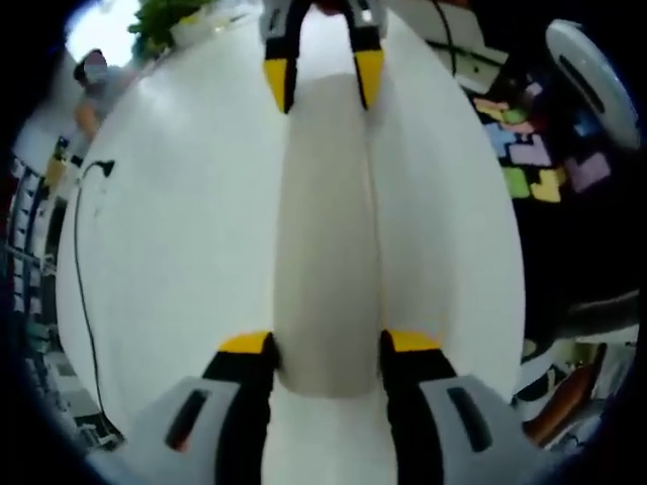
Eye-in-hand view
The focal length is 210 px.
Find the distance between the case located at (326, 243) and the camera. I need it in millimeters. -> I'd estimate 106 millimeters.
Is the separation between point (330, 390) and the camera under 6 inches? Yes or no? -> yes
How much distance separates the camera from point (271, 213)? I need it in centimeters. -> About 15.3 centimeters.
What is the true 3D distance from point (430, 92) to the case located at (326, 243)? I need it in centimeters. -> Just about 21.2 centimeters.
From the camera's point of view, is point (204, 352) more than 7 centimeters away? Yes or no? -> yes
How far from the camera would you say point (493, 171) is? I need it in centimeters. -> Around 14.4 centimeters.
